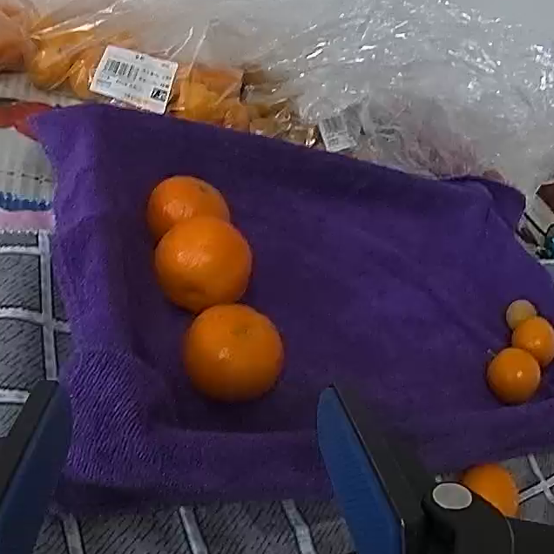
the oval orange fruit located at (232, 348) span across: 3.9 centimetres
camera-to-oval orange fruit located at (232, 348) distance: 19.9 centimetres
